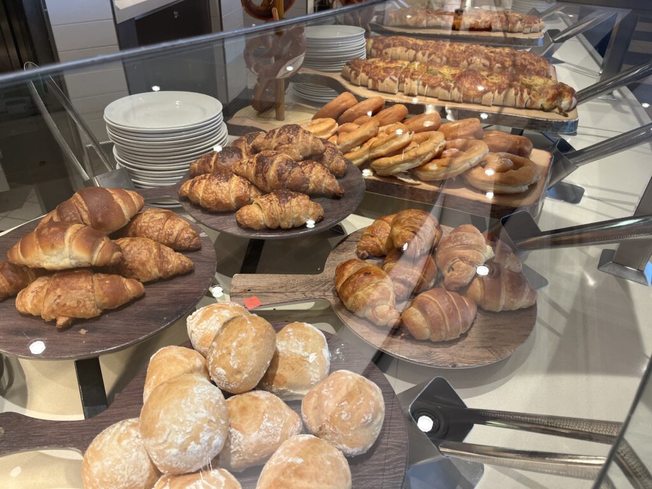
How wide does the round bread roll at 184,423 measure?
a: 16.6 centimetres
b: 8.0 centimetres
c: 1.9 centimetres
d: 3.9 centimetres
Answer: b
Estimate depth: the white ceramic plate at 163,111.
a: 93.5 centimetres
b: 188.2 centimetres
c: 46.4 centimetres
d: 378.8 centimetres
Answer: a
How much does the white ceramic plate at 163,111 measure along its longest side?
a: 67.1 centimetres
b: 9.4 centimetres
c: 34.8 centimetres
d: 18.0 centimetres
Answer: d
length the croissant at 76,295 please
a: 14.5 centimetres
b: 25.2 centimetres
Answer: a
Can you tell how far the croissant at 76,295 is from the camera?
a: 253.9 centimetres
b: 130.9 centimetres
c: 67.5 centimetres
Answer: c
